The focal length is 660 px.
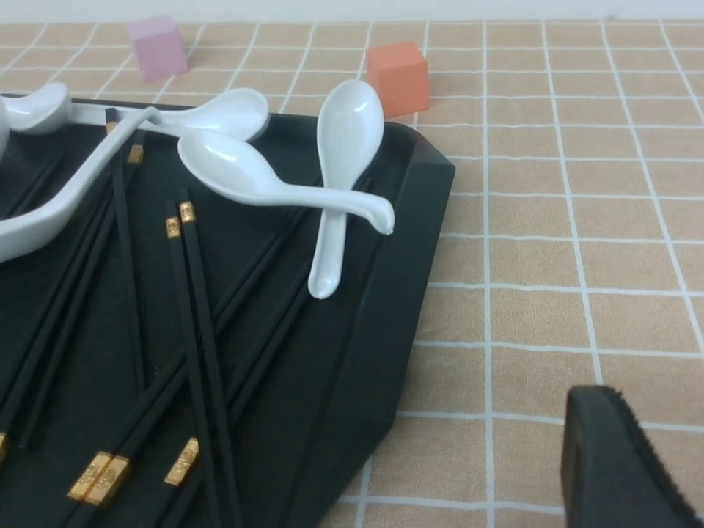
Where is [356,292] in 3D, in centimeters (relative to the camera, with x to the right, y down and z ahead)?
(0.2, 1.5, 34.3)

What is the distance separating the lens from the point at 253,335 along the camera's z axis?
0.328 meters

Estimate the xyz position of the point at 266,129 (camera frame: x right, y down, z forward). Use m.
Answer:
(-0.058, -0.093, 0.465)

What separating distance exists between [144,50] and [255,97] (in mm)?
160

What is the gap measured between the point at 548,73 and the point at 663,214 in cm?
18.8

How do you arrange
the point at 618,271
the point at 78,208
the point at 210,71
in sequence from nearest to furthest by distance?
the point at 618,271
the point at 78,208
the point at 210,71

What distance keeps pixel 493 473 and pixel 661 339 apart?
0.108m

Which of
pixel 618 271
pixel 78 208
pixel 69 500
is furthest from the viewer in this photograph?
pixel 78 208

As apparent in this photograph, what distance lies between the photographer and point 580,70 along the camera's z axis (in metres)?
0.509

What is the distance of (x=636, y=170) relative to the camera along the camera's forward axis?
1.319ft

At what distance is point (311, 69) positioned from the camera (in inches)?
21.96

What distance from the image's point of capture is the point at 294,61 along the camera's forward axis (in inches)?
22.63

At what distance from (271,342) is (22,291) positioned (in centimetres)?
15.2

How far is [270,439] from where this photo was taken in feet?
0.923

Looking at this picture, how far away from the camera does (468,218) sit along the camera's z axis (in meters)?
0.386

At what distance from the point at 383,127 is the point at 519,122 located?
102mm

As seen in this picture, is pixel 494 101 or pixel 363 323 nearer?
pixel 363 323

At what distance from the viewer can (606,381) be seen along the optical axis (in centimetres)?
28.6

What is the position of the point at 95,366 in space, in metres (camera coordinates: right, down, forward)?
(-0.121, 0.049, 0.326)

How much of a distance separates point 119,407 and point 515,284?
0.649 ft

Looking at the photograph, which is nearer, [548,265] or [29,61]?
[548,265]

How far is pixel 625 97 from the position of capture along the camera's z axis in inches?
18.47

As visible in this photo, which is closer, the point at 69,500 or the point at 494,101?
the point at 69,500
